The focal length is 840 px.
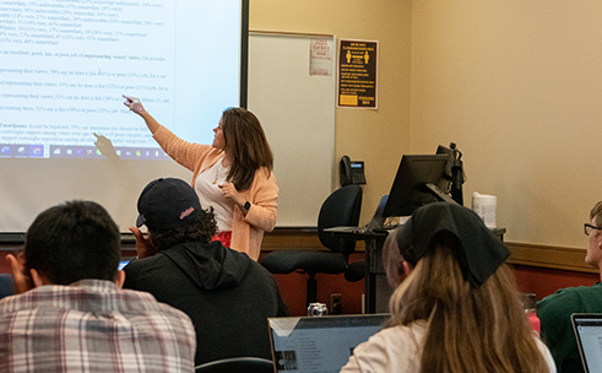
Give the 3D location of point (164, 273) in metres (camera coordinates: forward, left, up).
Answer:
(2.30, 0.38, -0.24)

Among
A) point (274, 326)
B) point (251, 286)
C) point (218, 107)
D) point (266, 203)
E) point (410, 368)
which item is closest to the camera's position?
point (410, 368)

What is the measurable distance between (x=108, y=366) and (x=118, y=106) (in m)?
3.70

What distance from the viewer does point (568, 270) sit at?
447 cm

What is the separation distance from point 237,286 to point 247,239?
6.68 ft

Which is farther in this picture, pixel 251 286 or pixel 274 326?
pixel 251 286

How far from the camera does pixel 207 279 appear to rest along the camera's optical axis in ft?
7.47

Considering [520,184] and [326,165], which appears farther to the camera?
[326,165]

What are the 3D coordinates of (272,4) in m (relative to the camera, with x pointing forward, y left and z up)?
(5.58, 0.19, 1.21)

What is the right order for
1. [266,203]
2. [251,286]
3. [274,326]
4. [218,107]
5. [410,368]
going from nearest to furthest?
[410,368] < [274,326] < [251,286] < [266,203] < [218,107]

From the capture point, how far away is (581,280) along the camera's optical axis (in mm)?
4364

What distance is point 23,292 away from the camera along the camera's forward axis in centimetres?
148

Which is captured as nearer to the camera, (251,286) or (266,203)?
(251,286)

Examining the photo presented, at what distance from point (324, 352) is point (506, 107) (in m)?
3.41

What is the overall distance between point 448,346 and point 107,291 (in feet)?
1.91

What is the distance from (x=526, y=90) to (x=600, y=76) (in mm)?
586

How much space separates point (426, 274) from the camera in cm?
145

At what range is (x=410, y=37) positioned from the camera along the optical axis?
5952mm

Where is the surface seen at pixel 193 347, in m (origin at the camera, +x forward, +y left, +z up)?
(1.46, 0.19, -0.28)

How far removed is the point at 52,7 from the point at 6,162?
0.92m

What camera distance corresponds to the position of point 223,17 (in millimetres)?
5117

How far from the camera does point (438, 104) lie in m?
5.66

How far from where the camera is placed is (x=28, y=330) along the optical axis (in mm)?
1332
